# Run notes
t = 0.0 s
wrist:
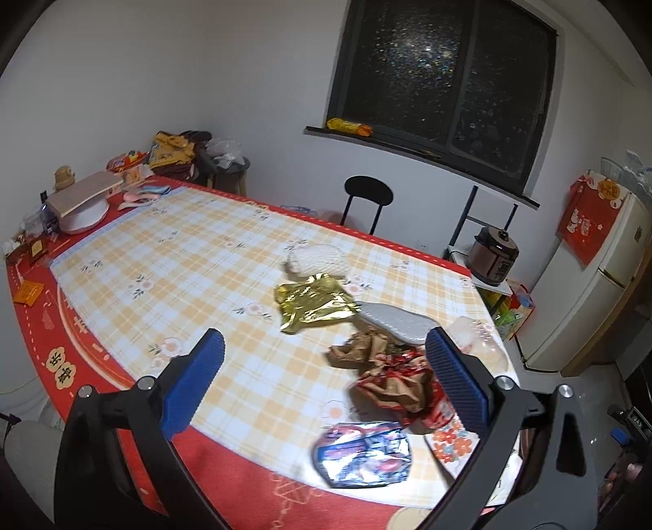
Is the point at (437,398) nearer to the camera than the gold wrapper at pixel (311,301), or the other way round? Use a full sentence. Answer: Between the gold wrapper at pixel (311,301) and the point at (437,398), the one more in the foreground is the point at (437,398).
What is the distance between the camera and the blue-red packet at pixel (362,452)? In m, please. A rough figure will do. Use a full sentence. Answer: The blue-red packet at pixel (362,452) lies at roughly 0.24 meters from the camera.
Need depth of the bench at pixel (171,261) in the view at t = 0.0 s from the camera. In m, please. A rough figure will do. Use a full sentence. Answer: The distance from the camera to the bench at pixel (171,261) in the view at t = 0.0 s is 0.49 meters.
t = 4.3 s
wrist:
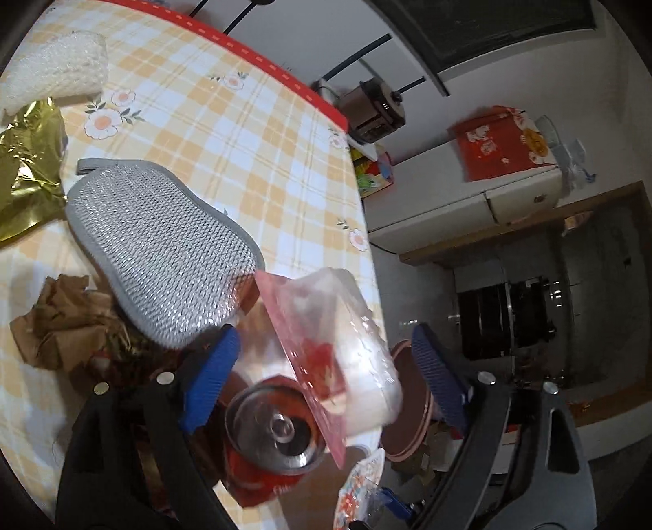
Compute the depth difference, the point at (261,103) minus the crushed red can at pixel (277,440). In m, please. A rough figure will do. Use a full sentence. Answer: The difference in camera distance, the point at (261,103) minus the crushed red can at pixel (277,440), is 0.17 meters.
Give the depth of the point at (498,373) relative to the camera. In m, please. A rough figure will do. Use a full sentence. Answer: The point at (498,373) appears at a camera distance of 2.24 meters.
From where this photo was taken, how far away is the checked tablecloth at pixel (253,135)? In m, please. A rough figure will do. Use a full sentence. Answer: Judging by eye, the checked tablecloth at pixel (253,135) is 0.25 meters from the camera.
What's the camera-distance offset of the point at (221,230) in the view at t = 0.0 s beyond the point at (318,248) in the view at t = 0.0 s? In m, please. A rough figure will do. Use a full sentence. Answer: The additional distance from the camera to the point at (221,230) in the view at t = 0.0 s, beyond the point at (318,248) in the view at t = 0.0 s, is 0.09 meters.
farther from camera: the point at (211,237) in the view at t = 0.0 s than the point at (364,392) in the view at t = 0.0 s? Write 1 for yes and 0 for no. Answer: 1
